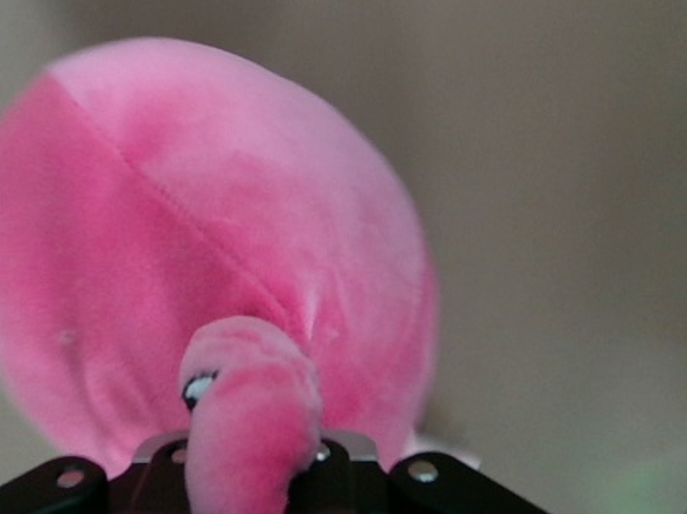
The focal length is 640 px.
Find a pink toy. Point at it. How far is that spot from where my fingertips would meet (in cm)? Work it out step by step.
Where the fingertips would meet: pixel (265, 401), depth ≈ 16.4 cm
Pink toy: pixel (183, 228), depth ≈ 18.0 cm
Forward = object depth - fingertip depth = 18.0 - 16.4 = 1.6 cm
Right of the fingertips ≈ -2.4 cm
Down from the fingertips ≈ -4.3 cm
Straight-line distance = √(forward² + right² + down²) = √(1.6² + (-2.4)² + (-4.3)²) = 5.2 cm
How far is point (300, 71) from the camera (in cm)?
41.8
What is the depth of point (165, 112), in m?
0.187
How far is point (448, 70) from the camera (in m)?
0.453
